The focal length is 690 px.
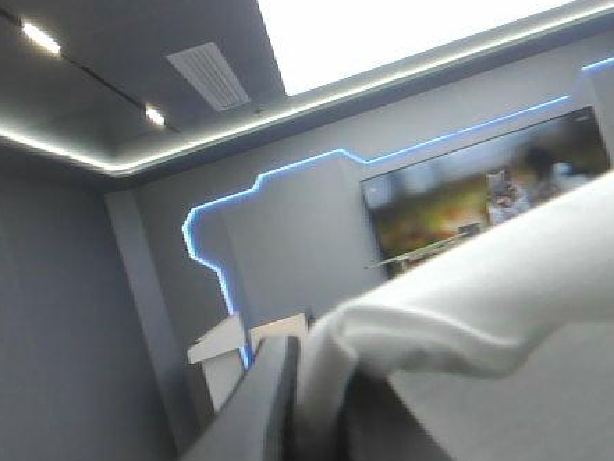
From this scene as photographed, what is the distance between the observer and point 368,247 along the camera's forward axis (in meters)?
5.64

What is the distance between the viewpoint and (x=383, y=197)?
5.61 metres

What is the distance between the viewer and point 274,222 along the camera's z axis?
5.79 metres

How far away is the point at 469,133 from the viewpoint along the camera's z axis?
216.24 inches

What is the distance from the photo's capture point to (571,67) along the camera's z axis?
526.9 cm

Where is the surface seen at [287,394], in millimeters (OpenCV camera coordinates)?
(-3, 23, 97)

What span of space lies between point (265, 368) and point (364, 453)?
0.03 metres

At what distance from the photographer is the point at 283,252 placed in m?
5.76

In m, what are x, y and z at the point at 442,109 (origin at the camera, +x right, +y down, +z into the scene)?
(1.091, -0.981, 5.524)

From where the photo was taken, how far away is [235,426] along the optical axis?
0.09 meters

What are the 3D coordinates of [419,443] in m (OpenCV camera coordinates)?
(0.013, 0.025, 0.083)

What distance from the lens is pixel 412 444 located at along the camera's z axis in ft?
0.27

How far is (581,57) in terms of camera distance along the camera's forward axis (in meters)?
5.25
